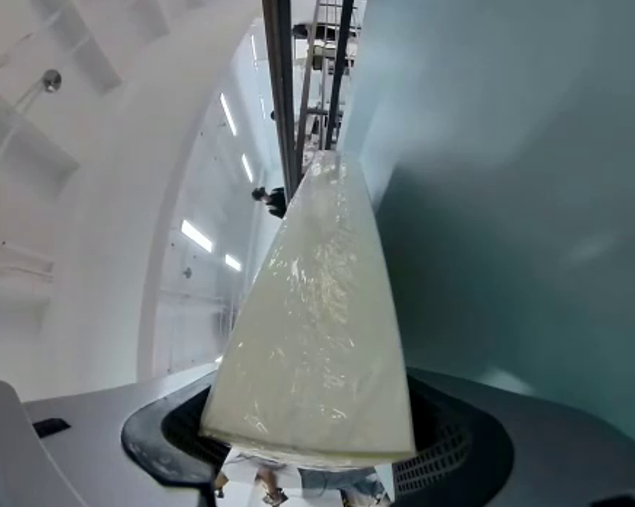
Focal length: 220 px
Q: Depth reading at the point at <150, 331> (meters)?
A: 1.42 metres
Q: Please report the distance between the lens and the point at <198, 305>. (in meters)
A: 4.36 metres
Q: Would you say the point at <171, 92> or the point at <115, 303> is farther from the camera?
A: The point at <171, 92>
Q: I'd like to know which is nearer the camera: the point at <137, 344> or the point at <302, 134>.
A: The point at <137, 344>
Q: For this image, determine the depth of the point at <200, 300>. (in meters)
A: 4.42 metres
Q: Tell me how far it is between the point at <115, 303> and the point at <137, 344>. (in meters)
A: 0.37 metres
